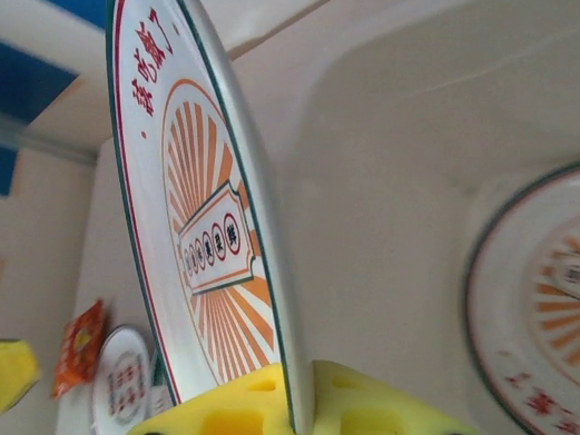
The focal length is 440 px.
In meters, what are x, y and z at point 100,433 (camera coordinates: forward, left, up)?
(0.624, 0.273, -0.312)

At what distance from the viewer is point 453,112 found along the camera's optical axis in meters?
0.242

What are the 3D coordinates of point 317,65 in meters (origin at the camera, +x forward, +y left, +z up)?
(0.219, -0.014, 0.076)

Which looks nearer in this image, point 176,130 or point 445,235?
point 176,130

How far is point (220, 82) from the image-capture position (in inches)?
2.68

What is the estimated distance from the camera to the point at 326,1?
1.651ft

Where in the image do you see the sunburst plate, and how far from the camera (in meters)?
(213, 241), 0.147 meters

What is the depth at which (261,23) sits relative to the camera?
558 millimetres

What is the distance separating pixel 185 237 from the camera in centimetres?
17.2

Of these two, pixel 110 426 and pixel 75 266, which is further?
pixel 75 266

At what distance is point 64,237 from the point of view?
0.882m

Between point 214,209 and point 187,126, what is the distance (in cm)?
2.7

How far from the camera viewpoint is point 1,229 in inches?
31.81

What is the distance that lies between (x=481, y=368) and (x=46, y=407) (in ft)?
2.684

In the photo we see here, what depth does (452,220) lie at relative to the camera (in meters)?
0.332

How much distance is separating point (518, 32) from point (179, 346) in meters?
0.197

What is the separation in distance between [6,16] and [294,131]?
1.792ft

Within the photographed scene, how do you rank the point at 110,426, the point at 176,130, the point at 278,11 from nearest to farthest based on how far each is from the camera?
the point at 176,130, the point at 278,11, the point at 110,426
